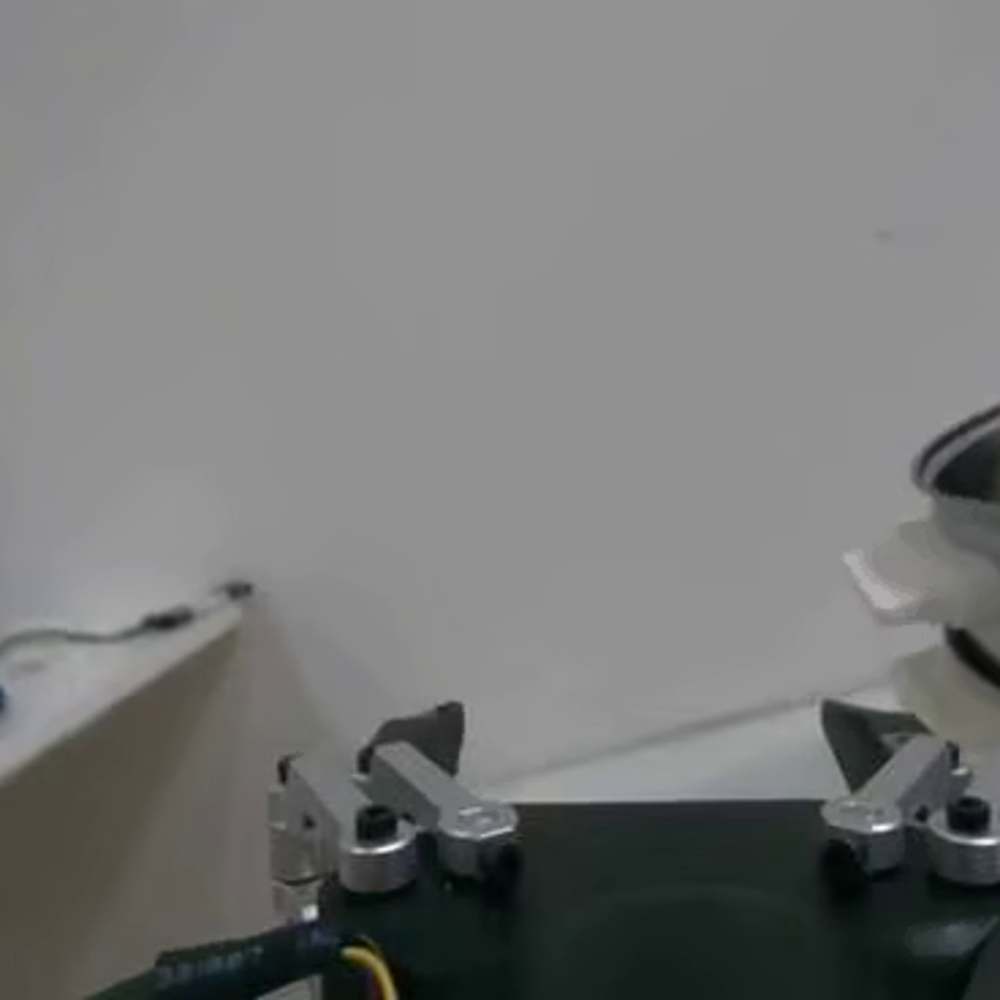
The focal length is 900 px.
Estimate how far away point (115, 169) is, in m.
0.660
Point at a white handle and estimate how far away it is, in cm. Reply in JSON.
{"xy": [925, 582], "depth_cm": 31.9}
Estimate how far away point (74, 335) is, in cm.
69.6
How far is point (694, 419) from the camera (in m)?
0.665
